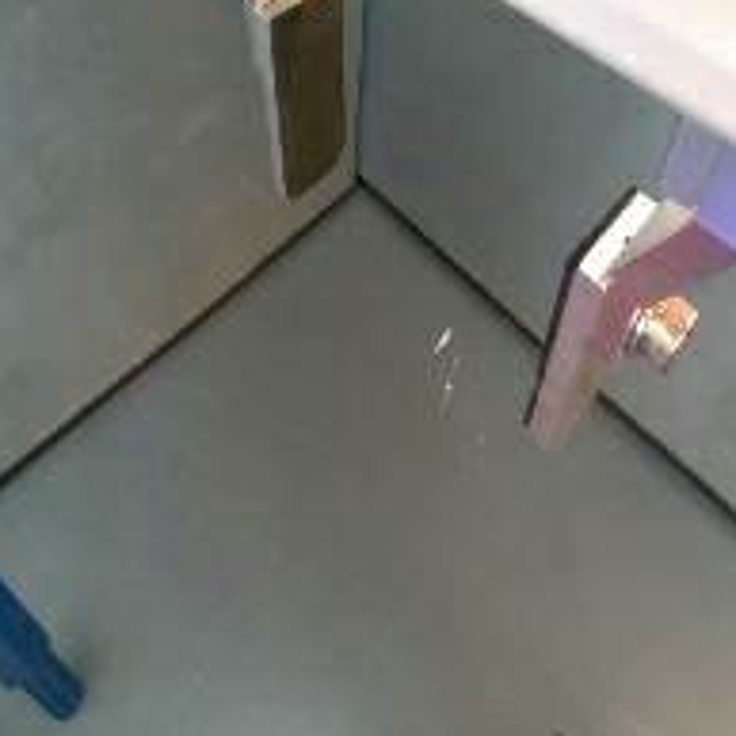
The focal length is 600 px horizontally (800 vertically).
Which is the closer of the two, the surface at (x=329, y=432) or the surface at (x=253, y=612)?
The surface at (x=253, y=612) is in front.
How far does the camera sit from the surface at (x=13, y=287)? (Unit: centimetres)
Somewhere near 33.0cm.
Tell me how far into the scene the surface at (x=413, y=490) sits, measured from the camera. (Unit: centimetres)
The depth is 32.8cm.
